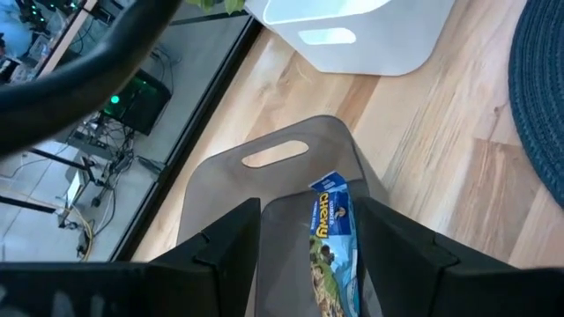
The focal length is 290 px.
[request] For the gripper to line up with the blue-ended bar @ (330, 242), what vertical move in the tool frame is needed (millimeters)? A rough figure will do. Use signs: + is up.
[reply] -65
[request] How much more forward travel do the fingers need to be level with the blue-ended bar @ (330, 242) (millimeters)? A rough figure will do.
[reply] 70
[request] Figure out whether the blue-ended bar @ (330, 242) lies left or right of the hand.
[reply] right
